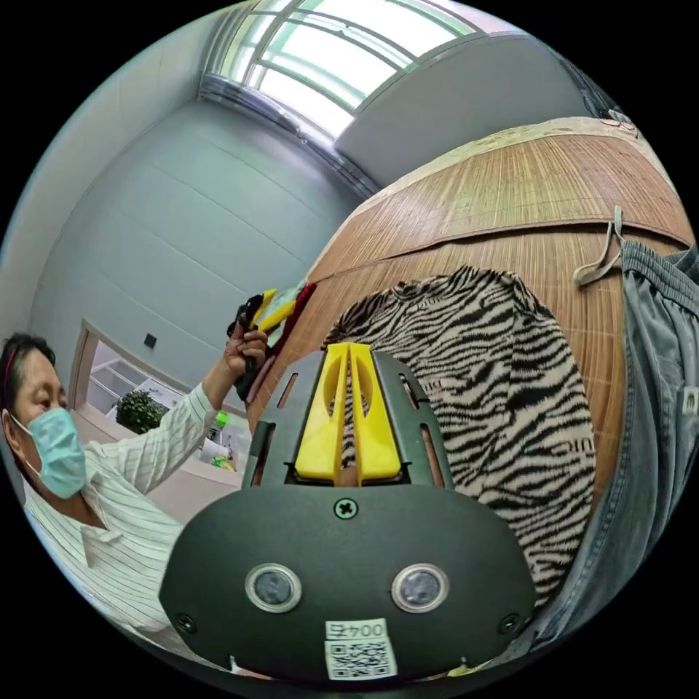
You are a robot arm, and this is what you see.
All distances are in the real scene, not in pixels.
**What's the straight distance from the spot at column 262, row 228 over to the spot at column 283, row 180? Reply in plain English.**
Close to 1.8 ft.

**camera to the spot at column 221, row 237 distance pls
Reply in plain English.**
I'd say 4.2 ft.

**The spot at column 262, row 228 or the spot at column 171, row 329: which one is nearer the camera? Reply in plain English.**
The spot at column 171, row 329 is the nearer one.

